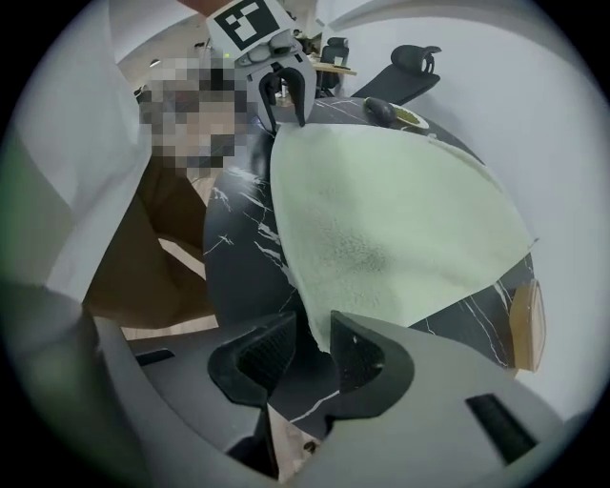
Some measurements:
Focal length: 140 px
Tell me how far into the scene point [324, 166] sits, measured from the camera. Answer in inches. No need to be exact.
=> 6
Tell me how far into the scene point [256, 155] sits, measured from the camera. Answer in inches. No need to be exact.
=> 7
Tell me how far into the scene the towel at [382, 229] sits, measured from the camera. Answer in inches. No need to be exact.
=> 5
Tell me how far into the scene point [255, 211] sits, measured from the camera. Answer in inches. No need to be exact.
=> 6
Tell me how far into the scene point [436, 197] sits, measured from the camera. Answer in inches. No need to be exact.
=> 6
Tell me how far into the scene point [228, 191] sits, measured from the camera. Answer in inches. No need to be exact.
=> 6
